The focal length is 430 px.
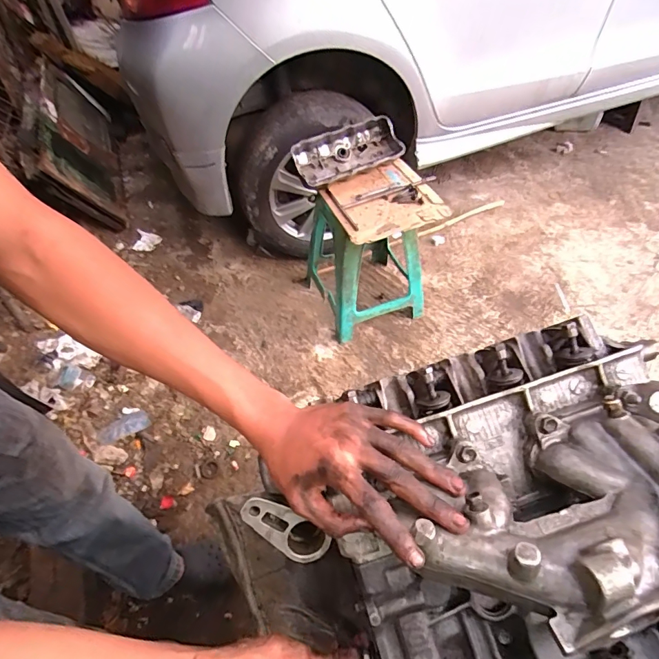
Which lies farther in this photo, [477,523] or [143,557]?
[143,557]

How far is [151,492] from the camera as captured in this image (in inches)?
44.06

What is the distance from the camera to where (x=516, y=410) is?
37.3 cm

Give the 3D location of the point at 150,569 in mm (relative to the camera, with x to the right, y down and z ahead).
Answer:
(-392, 524, 930)

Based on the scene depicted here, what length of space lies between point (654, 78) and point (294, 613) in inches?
80.69

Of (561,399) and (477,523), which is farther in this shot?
(561,399)

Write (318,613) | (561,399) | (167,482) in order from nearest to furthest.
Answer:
(561,399) → (318,613) → (167,482)

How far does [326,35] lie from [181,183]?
624 mm

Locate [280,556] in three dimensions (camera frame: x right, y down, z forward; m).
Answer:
(-0.061, 0.285, 0.534)

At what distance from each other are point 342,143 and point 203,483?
1.029 meters

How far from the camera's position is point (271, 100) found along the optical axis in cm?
127.6

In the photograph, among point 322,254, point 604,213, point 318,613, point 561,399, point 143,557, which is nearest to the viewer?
point 561,399

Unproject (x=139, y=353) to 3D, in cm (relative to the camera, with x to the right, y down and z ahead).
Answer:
(-15.4, 2.0, 34.3)

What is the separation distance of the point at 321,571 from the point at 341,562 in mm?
27

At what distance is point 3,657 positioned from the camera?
0.309 meters

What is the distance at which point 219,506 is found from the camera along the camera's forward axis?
0.593 m

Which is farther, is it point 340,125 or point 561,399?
point 340,125

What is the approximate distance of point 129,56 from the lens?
1.231 meters

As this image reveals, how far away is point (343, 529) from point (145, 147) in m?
2.174

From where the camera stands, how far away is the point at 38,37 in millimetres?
1934

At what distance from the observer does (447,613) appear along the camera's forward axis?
0.342 m

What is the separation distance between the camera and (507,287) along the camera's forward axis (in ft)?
5.086

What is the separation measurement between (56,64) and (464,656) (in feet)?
8.321
